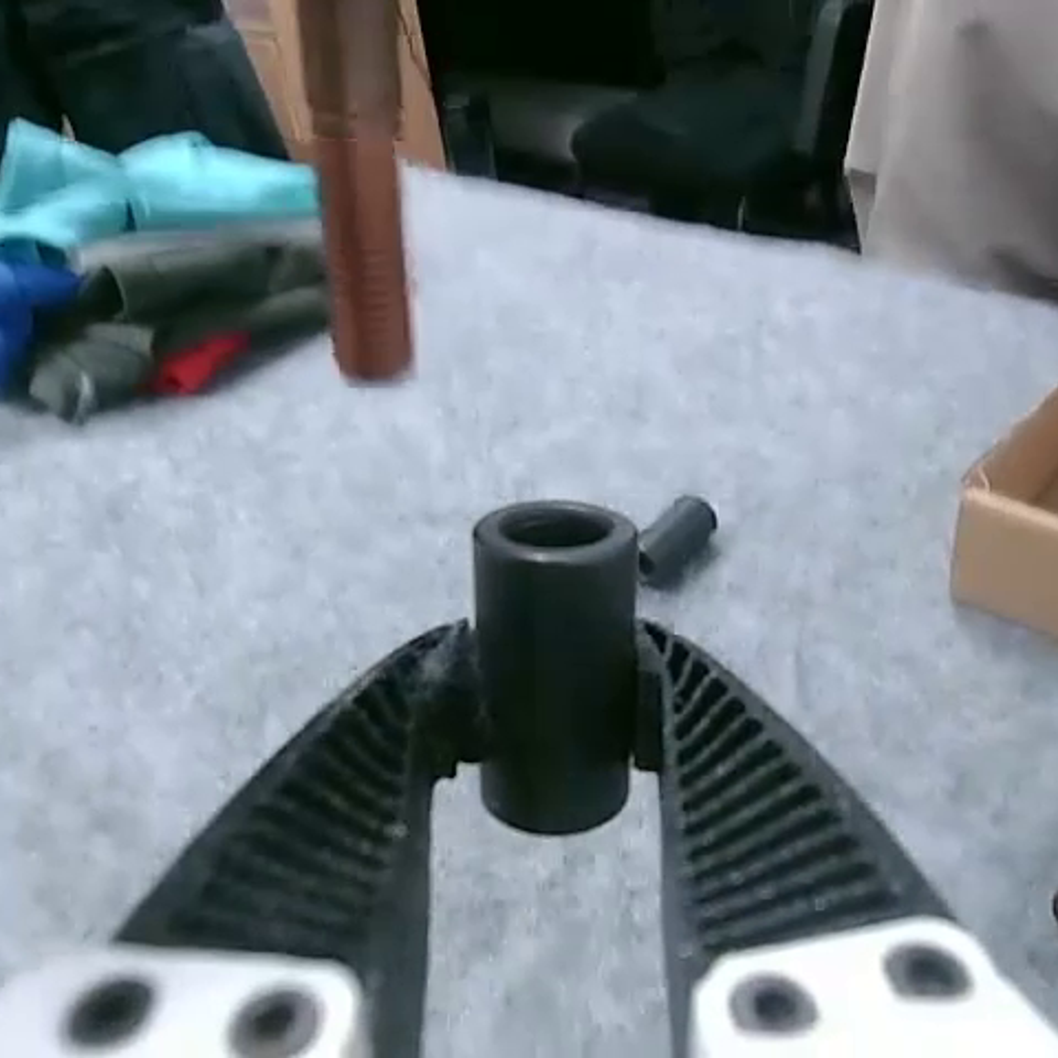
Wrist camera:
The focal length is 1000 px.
How long is the black cylindrical sleeve located at (554, 664) at its longest point?
1: 4 centimeters 2: 8 centimeters 3: 2 centimeters 4: 1 centimeter
1
Estimate depth: the black cylindrical sleeve located at (554, 664).
1: 11 centimeters 2: 25 centimeters
1
How wide does the black cylindrical sleeve located at (554, 664) measure? Use centimeters.
2 centimeters.
